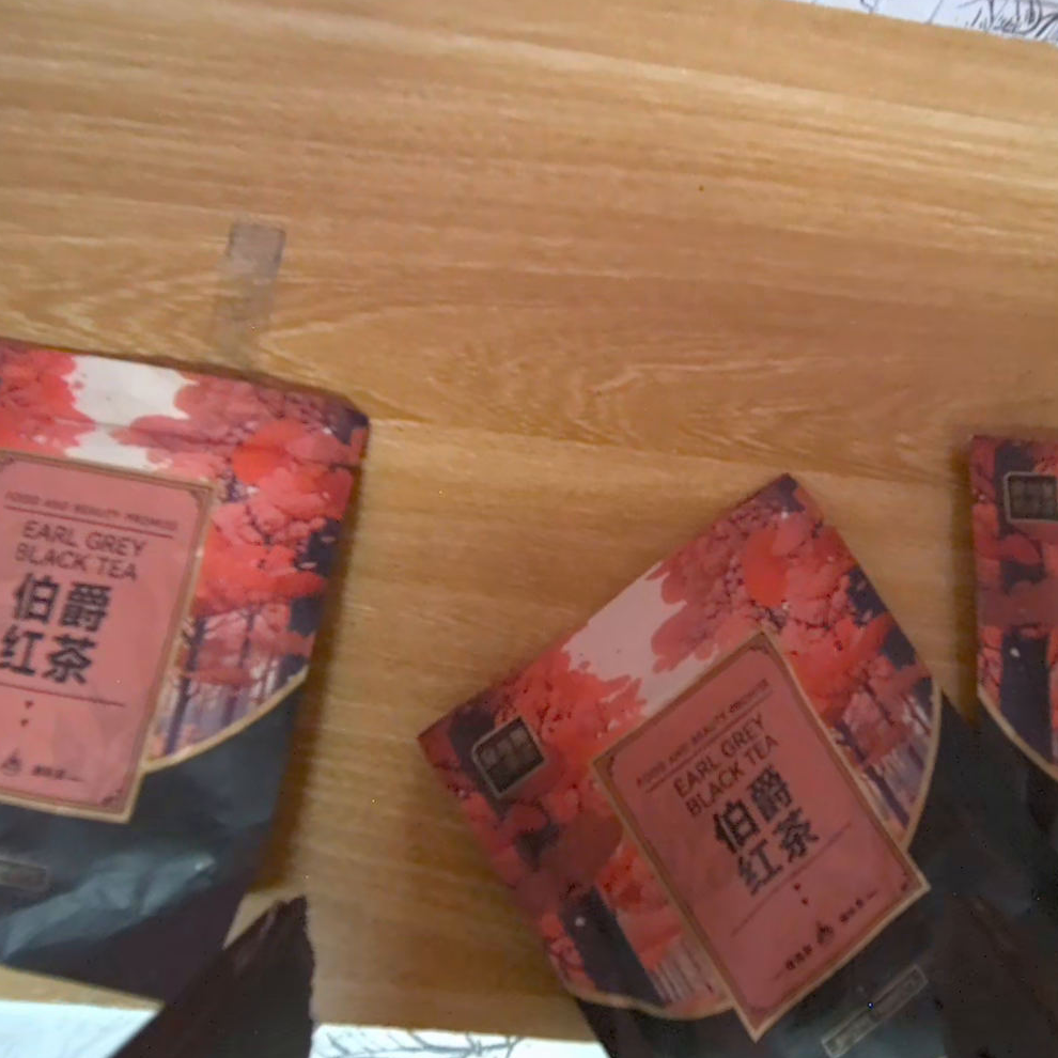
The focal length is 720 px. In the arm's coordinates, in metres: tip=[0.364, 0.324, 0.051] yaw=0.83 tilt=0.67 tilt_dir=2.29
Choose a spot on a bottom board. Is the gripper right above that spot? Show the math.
Bottom board: at (619, 187)
Spot straight below the gripper: (619, 905)
Offset right in the picture ≈ 0.000 m
Offset up in the picture ≈ 0.125 m
Picture right, in the arm's axes = (cos(yaw), sin(yaw)) = (cos(0.83), sin(0.83)) = (0.675, 0.738)
Picture up, in the arm's axes = (-sin(yaw), cos(yaw)) = (-0.738, 0.675)
Move = offset right × picture right + offset up × picture up = 0.000 × (0.675, 0.738) + 0.125 × (-0.738, 0.675) = (-0.092, 0.084) m
Goal = tip + move = (0.364, 0.324) + (-0.092, 0.084) = (0.272, 0.408) m
Length of the move = √((-0.092)² + 0.084²) = 0.125 m
Lined up (within 0.02 m)? 0.125 ≥ 0.02, so no
